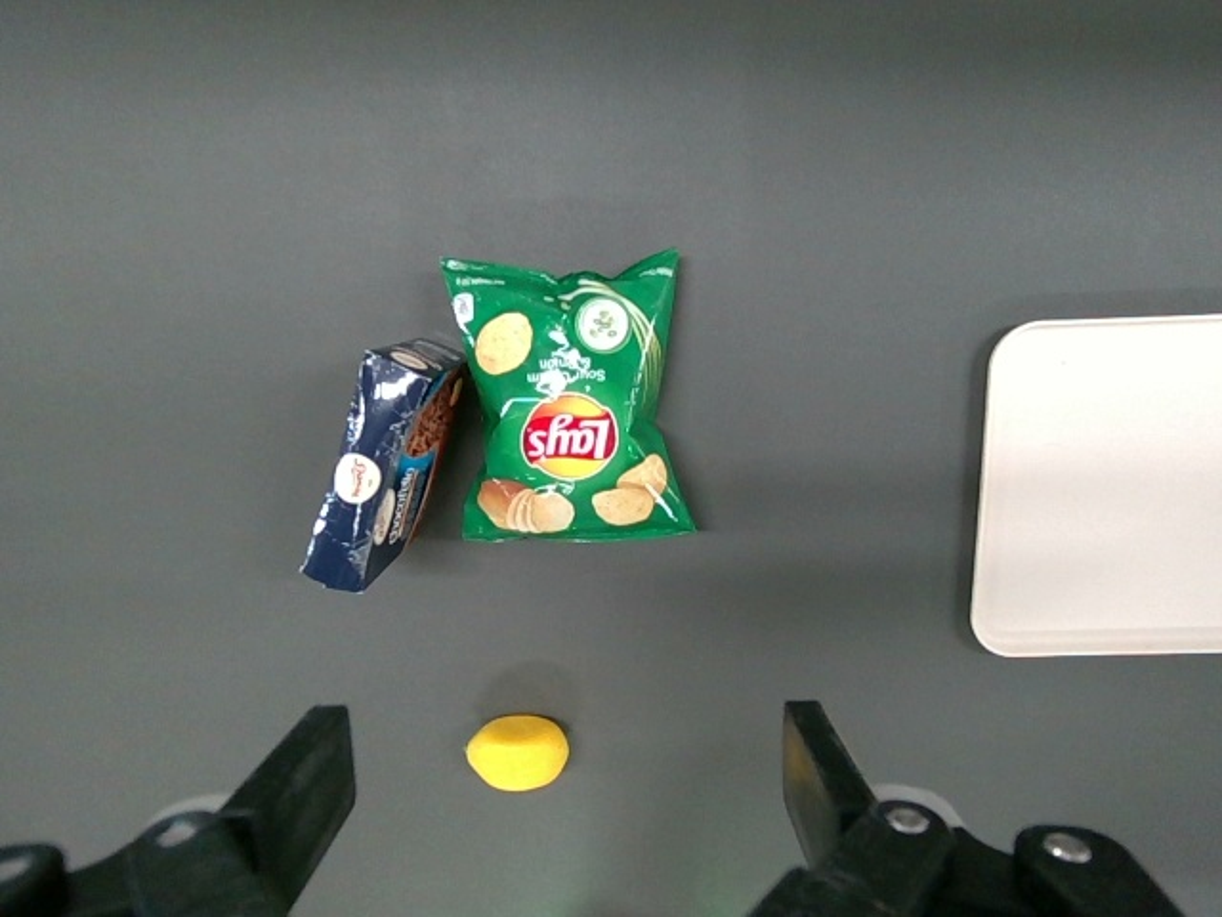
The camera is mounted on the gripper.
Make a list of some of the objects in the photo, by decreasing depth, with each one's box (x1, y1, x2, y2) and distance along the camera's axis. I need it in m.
yellow lemon: [466, 714, 569, 791]; 0.569 m
white tray: [972, 315, 1222, 655]; 0.558 m
green chip bag: [441, 250, 695, 541]; 0.483 m
dark blue snack box: [302, 338, 464, 592]; 0.440 m

